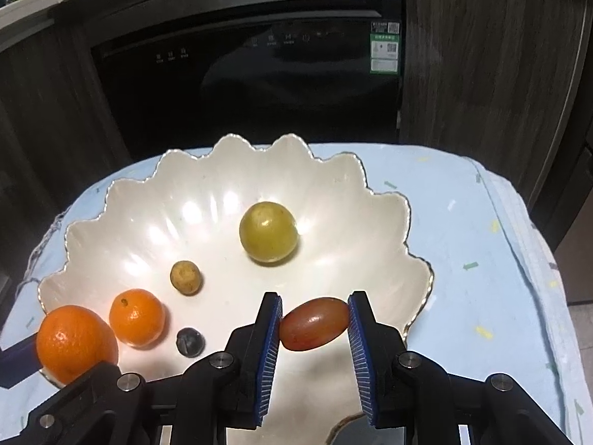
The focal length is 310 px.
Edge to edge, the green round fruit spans 45 millimetres.
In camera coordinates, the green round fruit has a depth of 232 millimetres.
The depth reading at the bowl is 282 millimetres.
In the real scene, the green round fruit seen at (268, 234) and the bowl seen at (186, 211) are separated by 102 millimetres, point to point.
